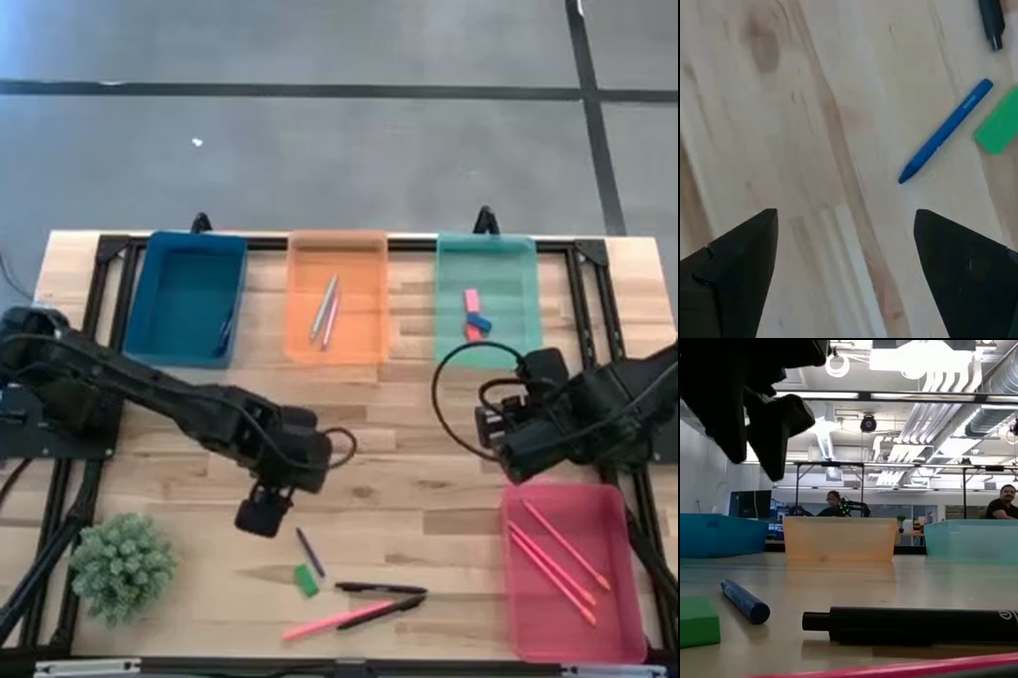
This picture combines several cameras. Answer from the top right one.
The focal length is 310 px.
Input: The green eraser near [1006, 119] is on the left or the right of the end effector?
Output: right
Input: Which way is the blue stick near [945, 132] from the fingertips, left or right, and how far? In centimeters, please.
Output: right: 6.8 centimeters
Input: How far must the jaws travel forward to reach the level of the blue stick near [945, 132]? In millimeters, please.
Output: about 99 millimeters
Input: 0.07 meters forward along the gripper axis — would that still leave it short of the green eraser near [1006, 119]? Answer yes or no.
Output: yes
